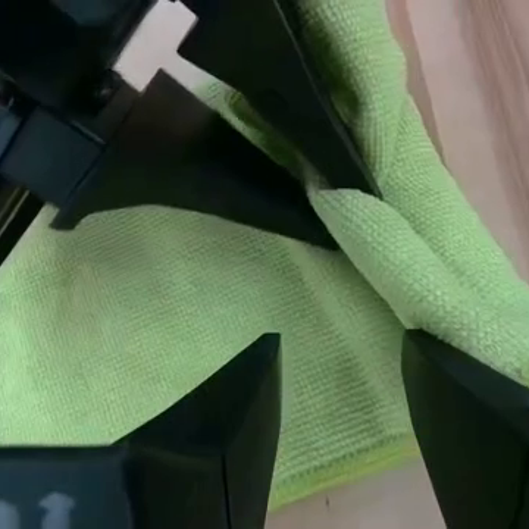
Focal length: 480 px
**Question:** What's the lateral misalignment of the green cloth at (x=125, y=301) relative to the jaws? Report lengths in millimeters. Digits only. Positive means right.
**Answer:** -72

**Question:** Work out how far the green cloth is from the camera's viewpoint. Report lengths in millimeters. Digits only.
**Answer:** 172

